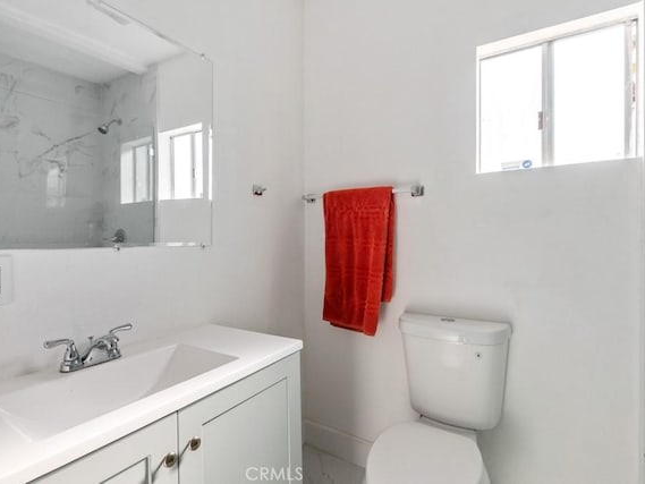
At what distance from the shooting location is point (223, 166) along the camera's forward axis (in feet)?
4.60

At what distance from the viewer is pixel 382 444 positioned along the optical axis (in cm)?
114

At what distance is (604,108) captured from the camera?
1.28 metres

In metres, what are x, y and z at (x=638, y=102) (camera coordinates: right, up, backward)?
(1.08, 0.48, -1.17)

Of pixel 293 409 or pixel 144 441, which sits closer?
pixel 144 441

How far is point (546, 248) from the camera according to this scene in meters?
1.28

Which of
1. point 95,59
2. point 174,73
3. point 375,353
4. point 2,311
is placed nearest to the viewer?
point 2,311

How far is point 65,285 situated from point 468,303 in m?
1.41

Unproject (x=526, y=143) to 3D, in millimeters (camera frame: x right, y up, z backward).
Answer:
(847, 409, -1419)

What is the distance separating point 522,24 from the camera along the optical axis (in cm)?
132

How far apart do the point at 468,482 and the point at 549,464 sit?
22.5 inches

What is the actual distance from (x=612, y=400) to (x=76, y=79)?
199 cm

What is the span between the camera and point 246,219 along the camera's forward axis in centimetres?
151

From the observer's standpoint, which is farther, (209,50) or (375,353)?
(375,353)

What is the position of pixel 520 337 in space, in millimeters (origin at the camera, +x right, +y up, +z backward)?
(768, -369, -1322)

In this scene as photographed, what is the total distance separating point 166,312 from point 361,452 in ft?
3.92

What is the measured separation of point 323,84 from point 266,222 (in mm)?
812

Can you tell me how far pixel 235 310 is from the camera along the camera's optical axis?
1455mm

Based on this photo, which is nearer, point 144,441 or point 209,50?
point 144,441

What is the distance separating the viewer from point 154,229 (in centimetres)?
116

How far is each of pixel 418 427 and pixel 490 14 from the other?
1.64m

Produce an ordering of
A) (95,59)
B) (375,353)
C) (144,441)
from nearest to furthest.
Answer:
(144,441), (95,59), (375,353)

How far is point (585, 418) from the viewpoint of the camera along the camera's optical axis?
1222 mm
